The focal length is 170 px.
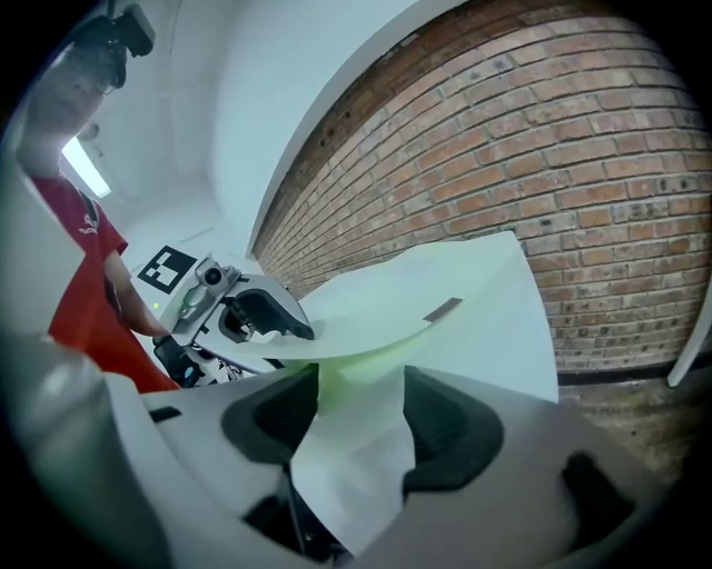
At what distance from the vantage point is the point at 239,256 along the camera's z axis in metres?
2.363

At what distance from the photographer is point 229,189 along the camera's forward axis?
1.440 metres

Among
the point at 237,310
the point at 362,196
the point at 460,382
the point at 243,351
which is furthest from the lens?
the point at 362,196

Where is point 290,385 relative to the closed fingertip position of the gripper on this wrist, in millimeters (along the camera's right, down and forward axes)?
(-25, -6, -39)

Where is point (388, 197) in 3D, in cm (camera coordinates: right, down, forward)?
(11.9, -34.7, 62.1)

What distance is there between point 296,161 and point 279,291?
3.336 feet

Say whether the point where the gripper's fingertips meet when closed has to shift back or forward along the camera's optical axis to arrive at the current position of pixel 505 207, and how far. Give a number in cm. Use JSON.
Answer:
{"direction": "forward", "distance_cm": 27.3}

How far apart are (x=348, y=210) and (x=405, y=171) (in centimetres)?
34.4

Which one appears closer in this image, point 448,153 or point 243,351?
point 243,351

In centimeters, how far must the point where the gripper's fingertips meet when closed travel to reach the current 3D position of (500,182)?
59.6

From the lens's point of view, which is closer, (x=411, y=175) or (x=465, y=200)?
(x=465, y=200)

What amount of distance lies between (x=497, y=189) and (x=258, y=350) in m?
0.647

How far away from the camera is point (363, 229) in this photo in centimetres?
79.2

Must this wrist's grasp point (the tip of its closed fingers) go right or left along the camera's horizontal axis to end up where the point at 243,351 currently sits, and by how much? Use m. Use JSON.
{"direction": "left", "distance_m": 0.098}

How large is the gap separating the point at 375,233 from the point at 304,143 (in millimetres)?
593

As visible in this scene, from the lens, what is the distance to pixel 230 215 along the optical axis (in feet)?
6.028

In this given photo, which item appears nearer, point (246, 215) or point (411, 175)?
point (411, 175)

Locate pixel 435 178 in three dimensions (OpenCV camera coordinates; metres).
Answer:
(0.253, -0.350, 0.474)

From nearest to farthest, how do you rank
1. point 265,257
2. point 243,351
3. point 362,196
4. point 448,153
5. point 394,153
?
point 243,351 < point 448,153 < point 394,153 < point 362,196 < point 265,257

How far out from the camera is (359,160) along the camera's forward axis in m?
0.606

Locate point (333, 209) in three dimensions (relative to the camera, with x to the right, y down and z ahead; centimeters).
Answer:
(-13.9, -40.1, 85.2)

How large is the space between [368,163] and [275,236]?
1.271 meters

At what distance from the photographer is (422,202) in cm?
54.9

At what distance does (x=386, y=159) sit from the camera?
540mm

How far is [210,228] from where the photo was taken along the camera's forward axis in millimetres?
2130

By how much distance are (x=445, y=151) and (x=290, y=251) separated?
1.370 meters

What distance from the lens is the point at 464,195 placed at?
444 mm
